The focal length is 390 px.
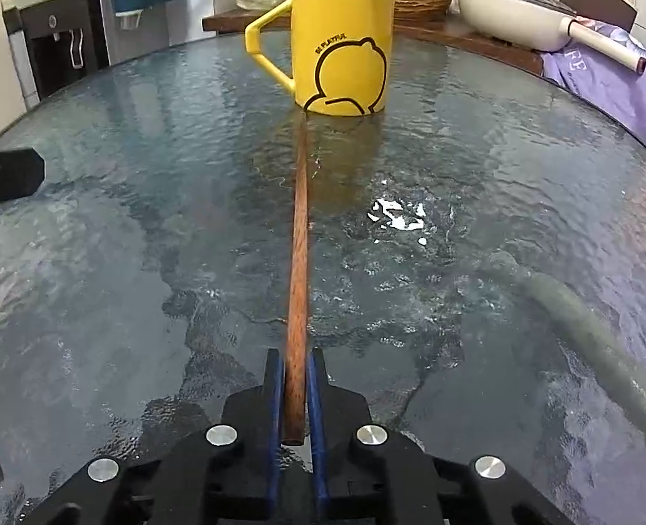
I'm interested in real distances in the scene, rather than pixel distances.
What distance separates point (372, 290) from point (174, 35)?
3.534 feet

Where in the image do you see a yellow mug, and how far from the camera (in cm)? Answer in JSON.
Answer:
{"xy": [343, 48], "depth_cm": 25.6}

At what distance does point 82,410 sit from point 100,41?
0.923 meters

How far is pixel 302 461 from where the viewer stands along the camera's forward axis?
11.0cm

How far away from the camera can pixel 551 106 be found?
381 mm

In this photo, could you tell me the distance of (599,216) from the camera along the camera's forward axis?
216mm

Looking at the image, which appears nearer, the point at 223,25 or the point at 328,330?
the point at 328,330

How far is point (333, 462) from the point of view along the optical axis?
0.076 m

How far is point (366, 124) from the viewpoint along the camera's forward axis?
11.35 inches

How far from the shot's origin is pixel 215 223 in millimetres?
193

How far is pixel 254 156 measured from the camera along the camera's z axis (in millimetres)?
245

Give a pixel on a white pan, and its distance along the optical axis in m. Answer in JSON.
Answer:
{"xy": [531, 14], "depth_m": 0.569}

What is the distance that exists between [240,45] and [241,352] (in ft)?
1.710

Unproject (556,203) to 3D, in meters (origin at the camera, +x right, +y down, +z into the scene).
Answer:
(0.158, -0.039, 0.223)

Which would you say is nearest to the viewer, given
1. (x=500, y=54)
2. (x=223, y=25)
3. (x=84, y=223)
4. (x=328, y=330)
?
(x=328, y=330)

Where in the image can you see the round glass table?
(74, 245)

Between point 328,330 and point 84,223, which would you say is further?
point 84,223

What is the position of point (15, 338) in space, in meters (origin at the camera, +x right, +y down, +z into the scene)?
(-0.140, 0.036, 0.133)

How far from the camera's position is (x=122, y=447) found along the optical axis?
107 mm

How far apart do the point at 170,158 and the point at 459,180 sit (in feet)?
0.637
